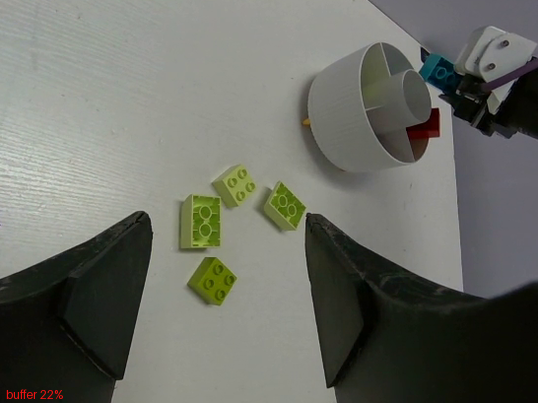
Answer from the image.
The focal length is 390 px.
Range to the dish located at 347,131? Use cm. about 43.0 centimeters
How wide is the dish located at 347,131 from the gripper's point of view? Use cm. about 14.3 centimeters
